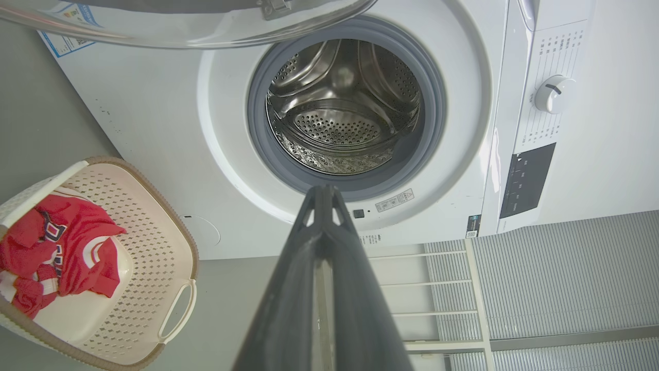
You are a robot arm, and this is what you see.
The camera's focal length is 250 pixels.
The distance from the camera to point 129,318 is 17.6 inches.
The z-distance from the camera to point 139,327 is 16.9 inches.
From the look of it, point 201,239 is 25.2 inches from the camera.
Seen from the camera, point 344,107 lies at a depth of 32.6 inches.
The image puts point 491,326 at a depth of 67.5 inches.
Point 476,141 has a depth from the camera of 17.2 inches.
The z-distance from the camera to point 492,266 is 70.0 inches.
